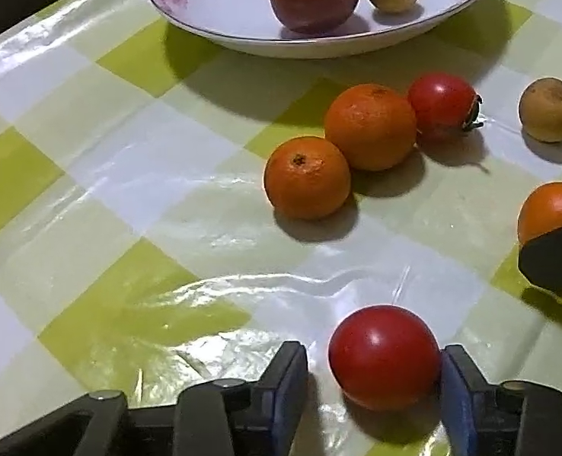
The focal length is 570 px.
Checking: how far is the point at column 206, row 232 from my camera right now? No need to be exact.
0.20 metres
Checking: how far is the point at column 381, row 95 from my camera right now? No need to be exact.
0.20 metres
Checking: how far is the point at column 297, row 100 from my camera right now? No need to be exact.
0.24 metres
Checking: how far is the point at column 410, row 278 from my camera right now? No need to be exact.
0.18 metres
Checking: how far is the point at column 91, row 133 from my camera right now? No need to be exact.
0.24 metres
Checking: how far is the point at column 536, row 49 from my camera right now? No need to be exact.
0.24 metres
